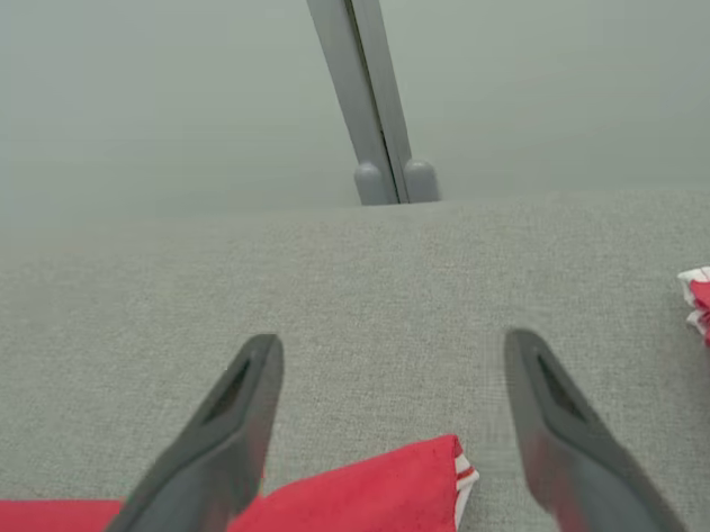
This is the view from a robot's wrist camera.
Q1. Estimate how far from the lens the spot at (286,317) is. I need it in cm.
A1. About 37.2 cm

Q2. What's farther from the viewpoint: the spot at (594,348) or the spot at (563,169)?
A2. The spot at (563,169)

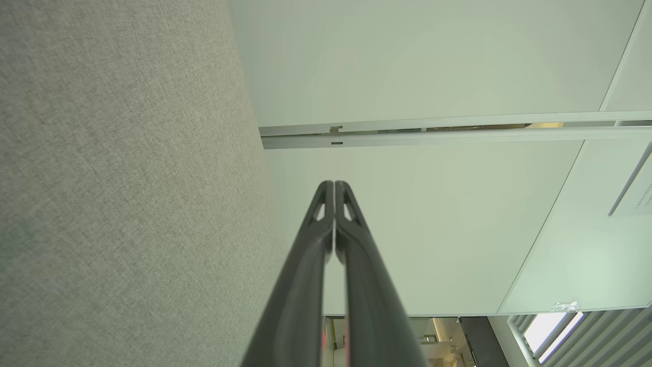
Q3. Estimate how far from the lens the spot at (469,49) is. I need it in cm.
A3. About 60.3 cm

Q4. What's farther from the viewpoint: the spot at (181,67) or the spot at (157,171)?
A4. The spot at (181,67)

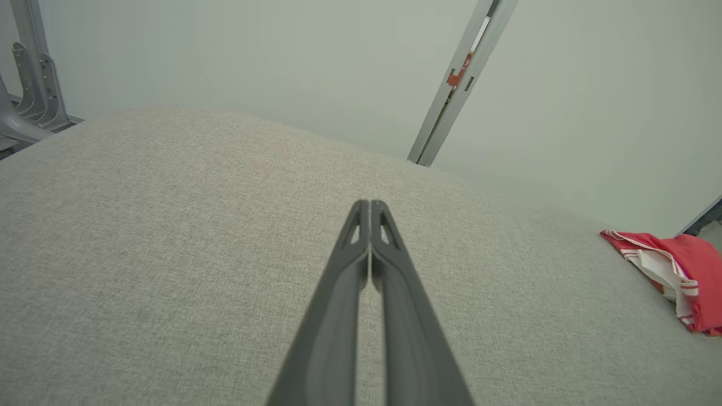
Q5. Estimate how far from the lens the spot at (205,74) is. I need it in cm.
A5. About 68.1 cm

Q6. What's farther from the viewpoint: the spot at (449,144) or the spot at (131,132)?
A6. The spot at (449,144)

